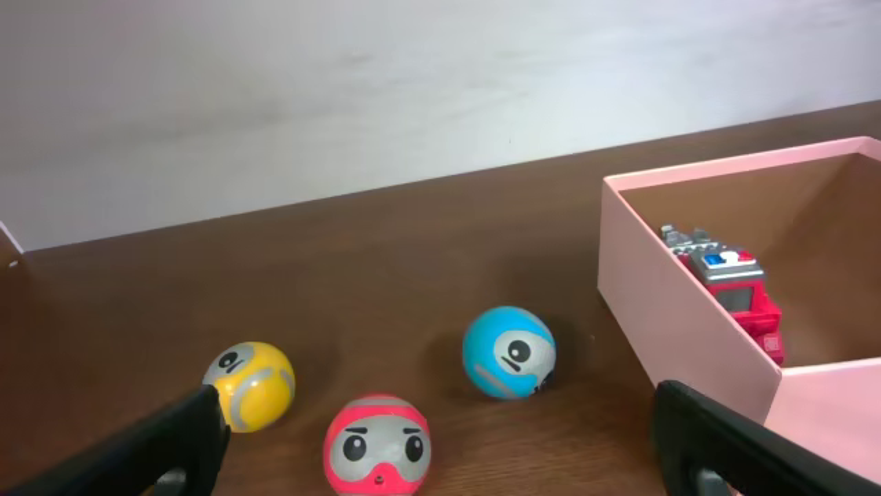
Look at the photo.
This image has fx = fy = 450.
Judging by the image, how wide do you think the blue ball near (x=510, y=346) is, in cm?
5.5 cm.
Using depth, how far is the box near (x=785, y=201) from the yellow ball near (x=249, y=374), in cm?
39.7 cm.
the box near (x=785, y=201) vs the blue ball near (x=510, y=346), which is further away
The box.
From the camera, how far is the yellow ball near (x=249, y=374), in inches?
10.9 in.
